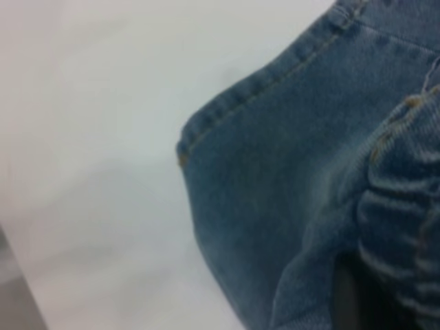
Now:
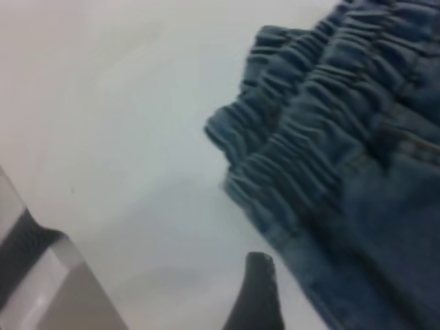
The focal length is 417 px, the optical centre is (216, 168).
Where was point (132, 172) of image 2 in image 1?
[68, 150]
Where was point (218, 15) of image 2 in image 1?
[167, 23]
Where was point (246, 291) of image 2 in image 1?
on the gripper
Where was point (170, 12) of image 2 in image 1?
[127, 17]
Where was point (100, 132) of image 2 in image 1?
[44, 114]
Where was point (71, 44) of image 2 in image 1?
[31, 37]
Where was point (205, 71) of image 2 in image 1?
[149, 67]
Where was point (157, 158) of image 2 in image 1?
[93, 139]
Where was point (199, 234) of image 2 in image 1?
[120, 205]
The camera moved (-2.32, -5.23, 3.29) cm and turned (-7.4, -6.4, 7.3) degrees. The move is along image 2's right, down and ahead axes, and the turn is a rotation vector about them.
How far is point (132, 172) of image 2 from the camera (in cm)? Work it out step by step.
Same point in image 1: (68, 150)
Lens distortion: small
With the camera's turn undone = (68, 150) rotated by (7.4, 6.4, -7.3) degrees = (113, 113)
Disparity in y = 113 - 172 = -59 px
Pixels from centre = 113 - 168 = -55 px
Depth = (focal length × move down - pixels from centre × move ahead) / disparity = (417 × (-5.23) - (-55) × 3.29) / (-59) = (-2180.91 - (-180.95)) / (-59) = -1999.96 / (-59) = 33.9 cm
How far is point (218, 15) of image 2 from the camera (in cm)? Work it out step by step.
Same point in image 1: (167, 23)
Lens distortion: small
With the camera's turn undone = (167, 23) rotated by (7.4, 6.4, -7.3) degrees = (190, -34)
Disparity in y = -34 - 15 = -49 px
Pixels from centre = -34 - 168 = -202 px
Depth = (focal length × move down - pixels from centre × move ahead) / disparity = (417 × (-5.23) - (-202) × 3.29) / (-49) = (-2180.91 - (-664.58)) / (-49) = -1516.33 / (-49) = 30.9 cm
